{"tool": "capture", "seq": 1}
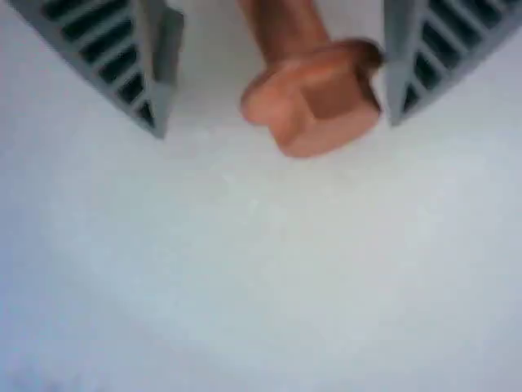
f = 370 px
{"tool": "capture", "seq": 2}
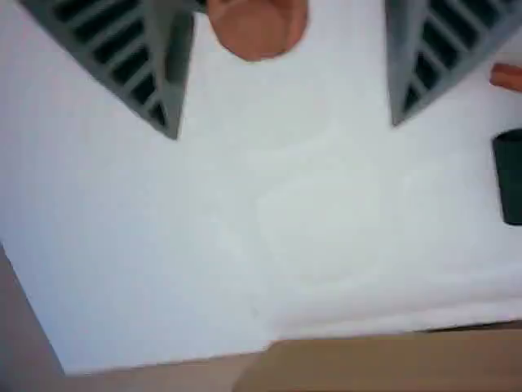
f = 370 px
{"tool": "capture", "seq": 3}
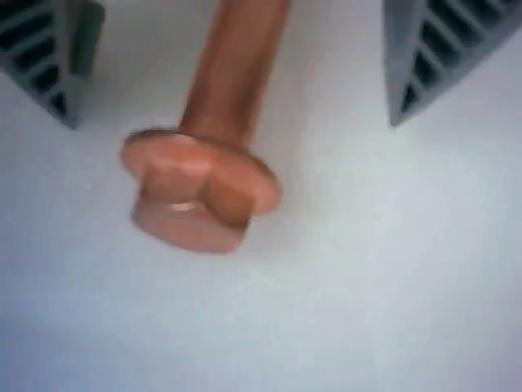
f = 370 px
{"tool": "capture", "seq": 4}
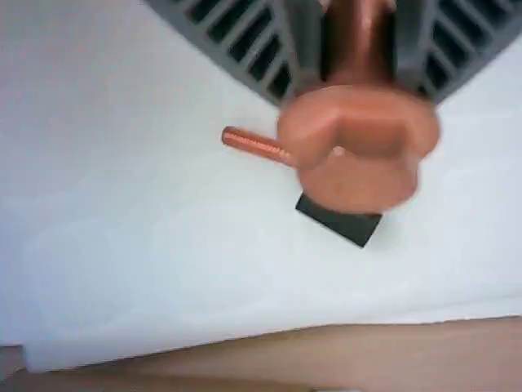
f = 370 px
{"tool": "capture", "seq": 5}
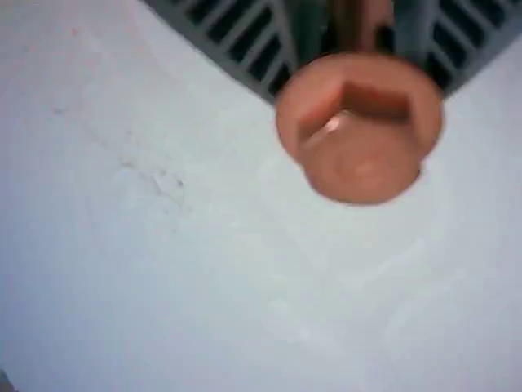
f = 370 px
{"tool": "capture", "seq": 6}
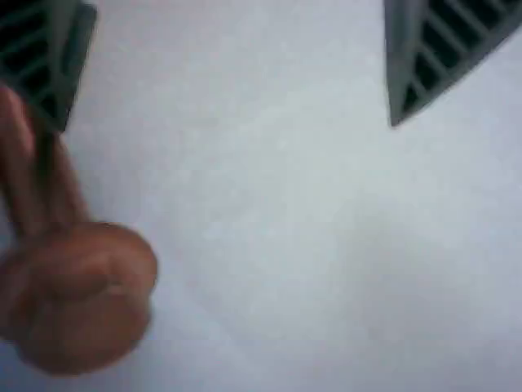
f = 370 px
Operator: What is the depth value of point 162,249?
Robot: Approx. 17.3 cm.
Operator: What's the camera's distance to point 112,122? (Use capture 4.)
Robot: Approx. 31.8 cm.
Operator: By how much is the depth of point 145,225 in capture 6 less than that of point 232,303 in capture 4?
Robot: 14.5 cm.
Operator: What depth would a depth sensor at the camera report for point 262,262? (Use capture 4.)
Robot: Approx. 32.1 cm.
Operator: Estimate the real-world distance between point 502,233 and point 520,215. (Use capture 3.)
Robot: Approx. 0.7 cm.
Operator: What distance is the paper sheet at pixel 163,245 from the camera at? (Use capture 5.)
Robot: Approx. 21.4 cm.
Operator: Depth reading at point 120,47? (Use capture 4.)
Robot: Approx. 32.9 cm.
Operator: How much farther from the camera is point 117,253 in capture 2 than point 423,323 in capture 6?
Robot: 11.1 cm.
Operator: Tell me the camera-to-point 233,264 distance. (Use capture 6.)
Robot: Approx. 16.7 cm.
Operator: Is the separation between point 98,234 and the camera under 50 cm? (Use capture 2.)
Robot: Yes.
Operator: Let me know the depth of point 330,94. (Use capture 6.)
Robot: Approx. 11.6 cm.
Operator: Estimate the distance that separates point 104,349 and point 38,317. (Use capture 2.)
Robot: Approx. 4.7 cm.
